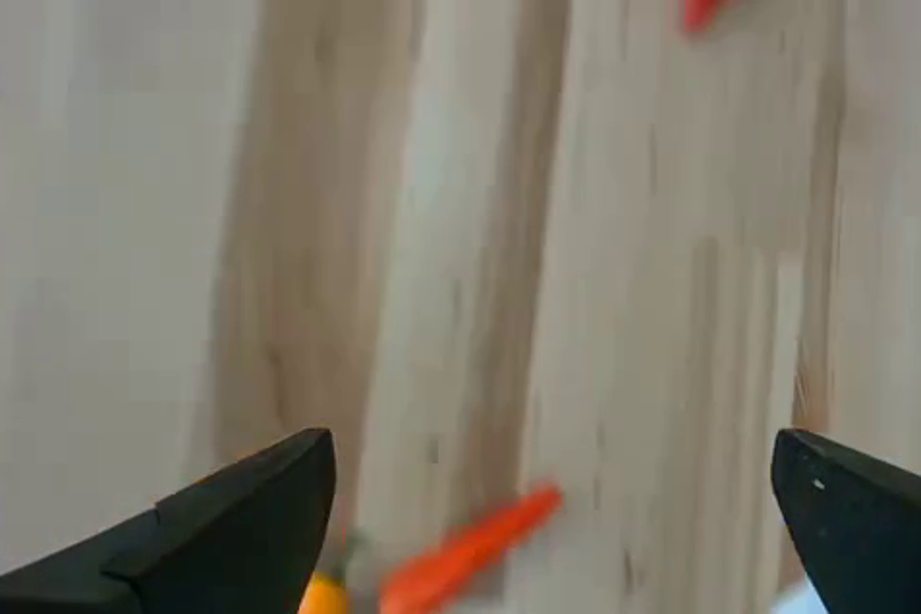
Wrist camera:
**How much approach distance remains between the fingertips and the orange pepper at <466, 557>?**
About 1.6in.

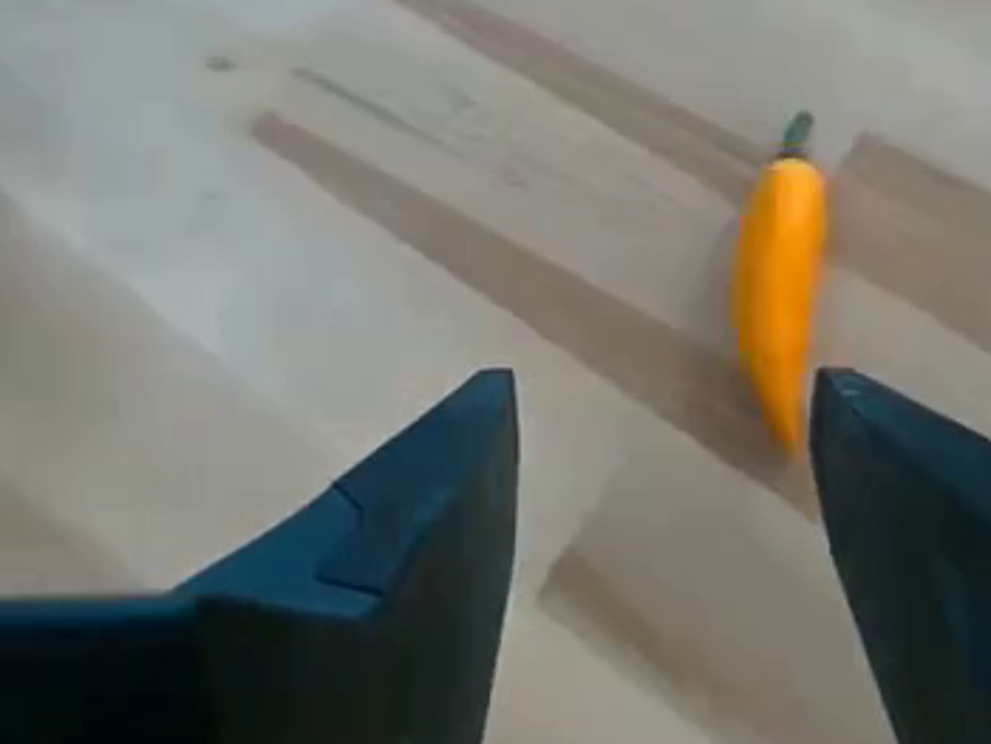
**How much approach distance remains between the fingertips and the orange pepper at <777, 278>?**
About 2.4in.

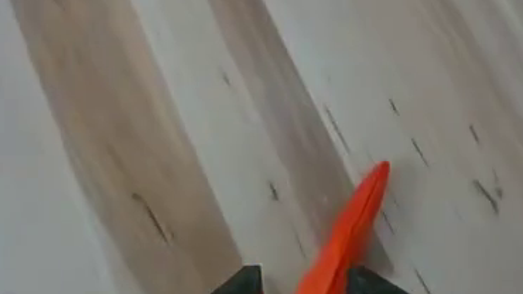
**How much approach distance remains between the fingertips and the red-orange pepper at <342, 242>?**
About 1.3in.

